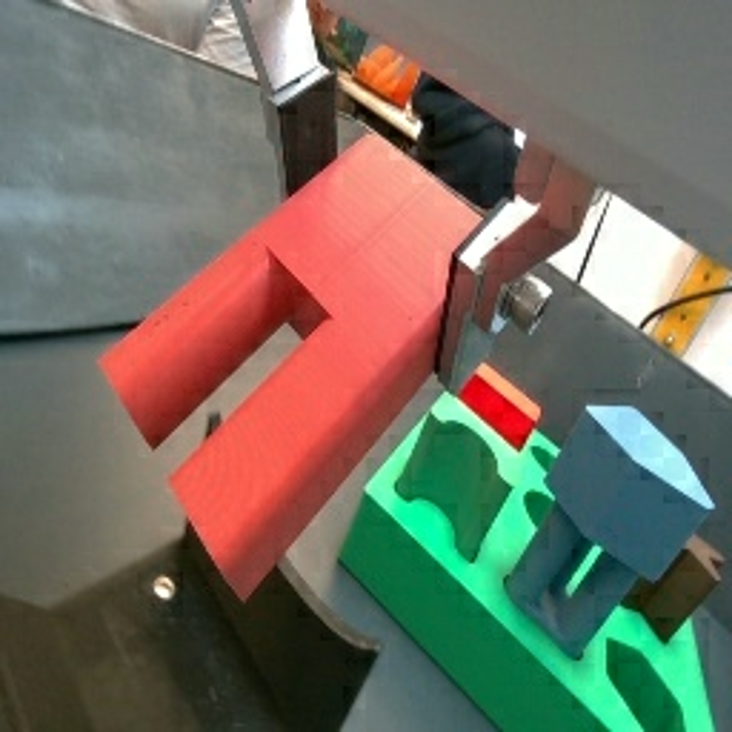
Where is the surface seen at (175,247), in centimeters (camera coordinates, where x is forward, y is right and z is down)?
(41.0, -16.8, -8.2)

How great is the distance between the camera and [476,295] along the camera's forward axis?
0.367ft

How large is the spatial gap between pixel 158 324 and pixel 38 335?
0.881ft

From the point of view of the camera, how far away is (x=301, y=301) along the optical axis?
13.3cm

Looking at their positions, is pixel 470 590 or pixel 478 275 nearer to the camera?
pixel 478 275

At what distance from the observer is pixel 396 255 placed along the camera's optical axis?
128mm

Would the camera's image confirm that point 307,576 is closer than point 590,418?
No

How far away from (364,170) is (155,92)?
1.200 ft

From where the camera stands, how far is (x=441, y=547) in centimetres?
27.6

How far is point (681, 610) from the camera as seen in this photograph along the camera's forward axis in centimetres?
29.6

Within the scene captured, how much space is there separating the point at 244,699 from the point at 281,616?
0.038 meters

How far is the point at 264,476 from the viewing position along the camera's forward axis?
102 mm

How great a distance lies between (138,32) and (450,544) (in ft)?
1.424

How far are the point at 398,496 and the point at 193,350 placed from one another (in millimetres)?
195

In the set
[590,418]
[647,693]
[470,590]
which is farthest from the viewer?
[647,693]

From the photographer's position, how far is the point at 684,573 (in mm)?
296

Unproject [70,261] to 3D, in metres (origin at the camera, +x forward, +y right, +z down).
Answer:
(0.340, -0.221, -0.060)

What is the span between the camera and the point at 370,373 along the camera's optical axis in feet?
0.370

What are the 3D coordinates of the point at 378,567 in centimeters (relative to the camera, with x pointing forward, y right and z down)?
(28.9, 1.4, 9.8)

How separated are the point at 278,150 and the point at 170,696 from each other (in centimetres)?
18.5

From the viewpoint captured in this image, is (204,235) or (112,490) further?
(204,235)

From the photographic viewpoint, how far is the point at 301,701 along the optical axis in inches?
8.18

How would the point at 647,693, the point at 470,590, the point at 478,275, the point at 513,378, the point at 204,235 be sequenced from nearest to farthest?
the point at 478,275 → the point at 470,590 → the point at 647,693 → the point at 204,235 → the point at 513,378
